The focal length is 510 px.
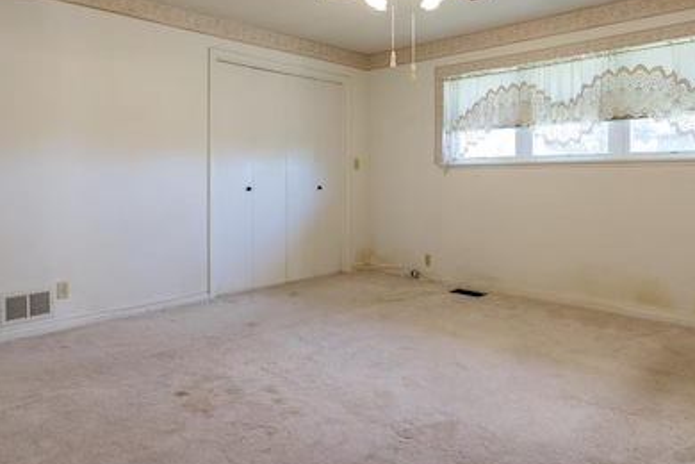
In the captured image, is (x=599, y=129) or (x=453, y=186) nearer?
(x=599, y=129)

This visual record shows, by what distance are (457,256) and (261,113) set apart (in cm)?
233

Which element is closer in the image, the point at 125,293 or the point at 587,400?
the point at 587,400

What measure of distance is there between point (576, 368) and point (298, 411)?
154 centimetres

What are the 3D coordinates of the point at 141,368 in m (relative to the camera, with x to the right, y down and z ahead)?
(-1.12, 0.74, 3.01)

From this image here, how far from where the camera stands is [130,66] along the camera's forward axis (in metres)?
3.95

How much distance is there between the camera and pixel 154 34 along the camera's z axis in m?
4.05

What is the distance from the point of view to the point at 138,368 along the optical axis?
9.90 ft

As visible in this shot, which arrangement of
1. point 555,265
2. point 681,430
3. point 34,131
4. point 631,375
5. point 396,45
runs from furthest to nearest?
point 396,45 → point 555,265 → point 34,131 → point 631,375 → point 681,430

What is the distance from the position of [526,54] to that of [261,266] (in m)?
3.11

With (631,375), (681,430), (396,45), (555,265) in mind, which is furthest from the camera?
(396,45)

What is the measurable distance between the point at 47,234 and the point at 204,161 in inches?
51.2

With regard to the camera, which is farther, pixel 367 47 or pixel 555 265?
pixel 367 47

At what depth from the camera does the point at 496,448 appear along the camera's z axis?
207 centimetres

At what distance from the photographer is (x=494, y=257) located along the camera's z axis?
4683 millimetres

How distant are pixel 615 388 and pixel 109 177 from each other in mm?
3592

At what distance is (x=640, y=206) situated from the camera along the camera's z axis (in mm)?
3725

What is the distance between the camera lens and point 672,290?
11.9 ft

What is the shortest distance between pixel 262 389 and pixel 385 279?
2.76 meters

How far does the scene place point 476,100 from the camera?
4.66 metres

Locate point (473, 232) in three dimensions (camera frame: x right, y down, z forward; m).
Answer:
(1.21, 0.00, 4.83)

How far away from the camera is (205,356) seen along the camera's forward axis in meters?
3.18

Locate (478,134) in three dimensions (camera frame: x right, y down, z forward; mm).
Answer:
(1249, -926, 4697)
